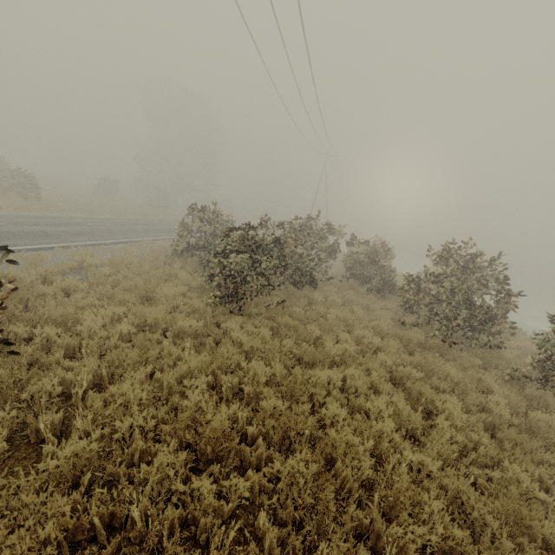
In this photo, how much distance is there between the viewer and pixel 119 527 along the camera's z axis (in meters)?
3.04

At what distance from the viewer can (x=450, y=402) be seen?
6117 millimetres

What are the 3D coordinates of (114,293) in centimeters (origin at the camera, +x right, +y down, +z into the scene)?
(-466, 46, 792)

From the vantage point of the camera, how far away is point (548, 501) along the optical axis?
400 centimetres

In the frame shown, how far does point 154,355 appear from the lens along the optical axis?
5496 millimetres

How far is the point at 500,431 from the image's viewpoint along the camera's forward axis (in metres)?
5.62

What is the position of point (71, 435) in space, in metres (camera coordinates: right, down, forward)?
(-2.67, 2.06, 3.60)

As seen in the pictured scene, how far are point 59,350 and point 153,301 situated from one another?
3.30 meters

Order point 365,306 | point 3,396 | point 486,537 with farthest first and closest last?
point 365,306 > point 3,396 > point 486,537

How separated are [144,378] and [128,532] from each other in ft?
8.58

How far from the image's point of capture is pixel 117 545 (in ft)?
9.04

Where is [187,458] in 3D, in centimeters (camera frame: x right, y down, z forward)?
(-122, 246, 378)

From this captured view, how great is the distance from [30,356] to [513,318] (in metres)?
24.5

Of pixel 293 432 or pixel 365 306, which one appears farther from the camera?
pixel 365 306

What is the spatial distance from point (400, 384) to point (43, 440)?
6.88 m

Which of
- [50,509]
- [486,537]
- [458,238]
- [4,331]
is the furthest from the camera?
[458,238]

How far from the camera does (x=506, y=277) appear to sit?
341 inches

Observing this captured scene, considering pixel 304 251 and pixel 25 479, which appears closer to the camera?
pixel 25 479

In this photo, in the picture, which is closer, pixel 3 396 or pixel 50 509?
pixel 50 509

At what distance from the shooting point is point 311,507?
341 cm
